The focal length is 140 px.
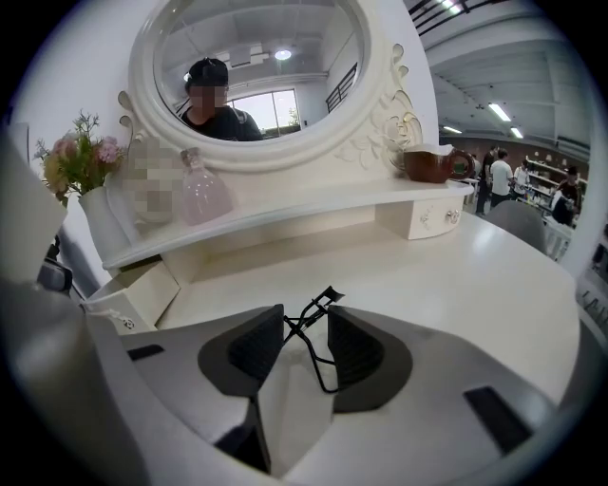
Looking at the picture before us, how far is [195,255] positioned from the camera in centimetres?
23.4

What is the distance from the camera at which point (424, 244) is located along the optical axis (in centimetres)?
20.6

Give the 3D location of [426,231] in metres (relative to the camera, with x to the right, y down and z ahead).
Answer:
(0.212, -0.014, 0.212)

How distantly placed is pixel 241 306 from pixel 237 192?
0.19 m

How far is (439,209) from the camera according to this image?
19.3 centimetres

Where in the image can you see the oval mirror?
(252, 67)

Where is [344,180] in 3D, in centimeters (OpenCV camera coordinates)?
(7.5, -11.5, 26.6)

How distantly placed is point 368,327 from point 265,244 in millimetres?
252

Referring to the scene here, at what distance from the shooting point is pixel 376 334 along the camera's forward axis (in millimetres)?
62

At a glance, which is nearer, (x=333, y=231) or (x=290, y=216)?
(x=290, y=216)

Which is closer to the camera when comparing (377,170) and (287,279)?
(287,279)

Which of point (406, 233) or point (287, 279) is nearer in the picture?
point (287, 279)

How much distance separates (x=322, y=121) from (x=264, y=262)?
26.6 cm

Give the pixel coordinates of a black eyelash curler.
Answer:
(327, 296)

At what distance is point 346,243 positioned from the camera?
247 mm

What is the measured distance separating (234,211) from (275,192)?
3.50 inches

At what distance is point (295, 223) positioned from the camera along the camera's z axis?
0.943 feet

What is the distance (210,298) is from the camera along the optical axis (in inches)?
6.71

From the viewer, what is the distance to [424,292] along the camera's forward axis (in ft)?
0.43
